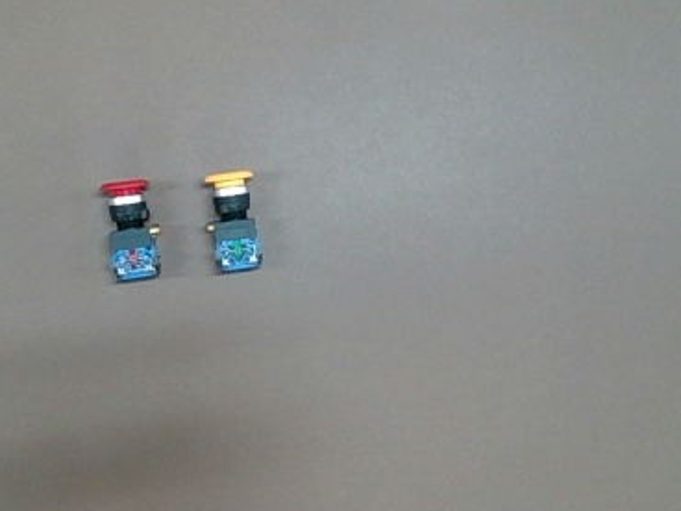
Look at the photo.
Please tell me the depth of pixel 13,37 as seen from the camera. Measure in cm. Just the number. 55.8
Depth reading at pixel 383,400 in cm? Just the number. 60.6
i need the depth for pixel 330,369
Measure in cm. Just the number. 59.9
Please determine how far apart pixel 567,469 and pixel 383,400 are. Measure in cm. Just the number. 17.3
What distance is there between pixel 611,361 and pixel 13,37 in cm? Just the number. 56.3
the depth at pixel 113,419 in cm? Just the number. 57.8
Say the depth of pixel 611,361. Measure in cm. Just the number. 62.9
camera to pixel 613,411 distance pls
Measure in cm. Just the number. 63.0
